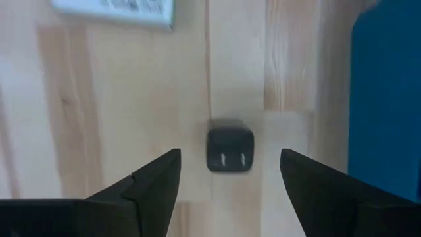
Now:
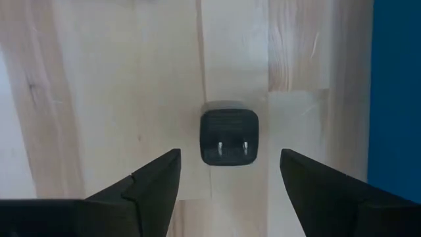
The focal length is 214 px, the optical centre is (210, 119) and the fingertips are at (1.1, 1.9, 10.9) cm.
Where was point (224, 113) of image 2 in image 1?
[226, 130]
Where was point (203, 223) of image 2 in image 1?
[205, 224]
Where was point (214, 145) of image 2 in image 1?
[218, 156]
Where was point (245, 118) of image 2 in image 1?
[243, 134]
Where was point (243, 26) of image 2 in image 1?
[243, 55]
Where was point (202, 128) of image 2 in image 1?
[208, 142]
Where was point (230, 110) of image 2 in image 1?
[232, 128]
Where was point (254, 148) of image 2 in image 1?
[250, 158]
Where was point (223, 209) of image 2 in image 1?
[222, 212]
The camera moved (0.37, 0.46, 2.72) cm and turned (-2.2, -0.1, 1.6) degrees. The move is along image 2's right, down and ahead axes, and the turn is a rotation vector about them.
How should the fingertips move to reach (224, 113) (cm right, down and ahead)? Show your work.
Match in image 1: (226, 130)
Lens distortion: small
Without the rotation = (226, 130) rotated by (2.2, 0.1, -1.6) degrees = (227, 121)
Shift in y = 121 − 113 = 8 px, too small to triangulate
Estimated depth ≈ 11.5 cm
Right of the camera = (x − centre x) × depth ÷ focal length = (224 − 210) × 11.5 ÷ 214 = 0.8 cm
Down from the camera = (y − centre y) × depth ÷ focal length = (113 − 119) × 11.5 ÷ 214 = -0.3 cm
Offset = (right, down, depth) − fingertips = (0.8, -0.3, 11.5) − (1.1, 1.9, 10.9) = (-0.3, -2.2, 0.6) cm
Between the fingers? no
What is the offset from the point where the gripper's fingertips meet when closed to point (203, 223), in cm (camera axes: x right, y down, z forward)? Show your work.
Match in image 1: (205, 224)
Lens distortion: small
Without the rotation = (205, 224) rotated by (2.2, 0.1, -1.6) degrees = (208, 214)
Shift in y = 214 − 223 = -9 px, too small to triangulate
Estimated depth ≈ 17.2 cm
Right of the camera = (x − centre x) × depth ÷ focal length = (203 − 210) × 17.2 ÷ 214 = -0.6 cm
Down from the camera = (y − centre y) × depth ÷ focal length = (223 − 119) × 17.2 ÷ 214 = 8.4 cm
Offset = (right, down, depth) − fingertips = (-0.6, 8.4, 17.2) − (1.1, 1.9, 10.9) = (-1.7, 6.5, 6.3) cm
Between the fingers? no
